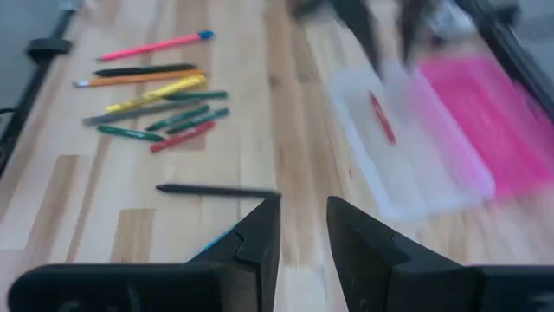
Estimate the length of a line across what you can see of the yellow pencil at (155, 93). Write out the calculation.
Physical size ≈ 13.8 cm
Edges: (107, 111), (204, 76)
Apparent size = sqrt((204 - 107)^2 + (111 - 76)^2) = 103 px
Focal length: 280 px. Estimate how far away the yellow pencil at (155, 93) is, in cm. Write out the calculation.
Depth = focal length * physical size / apparent size = 280 * 13.8 / 103 = 37.5 cm
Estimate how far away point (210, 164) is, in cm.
34.6
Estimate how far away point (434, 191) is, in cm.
34.2
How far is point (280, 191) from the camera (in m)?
0.334
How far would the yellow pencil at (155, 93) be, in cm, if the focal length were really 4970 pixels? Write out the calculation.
Depth = focal length * physical size / apparent size = 4970 * 13.8 / 103 = 665.9 cm
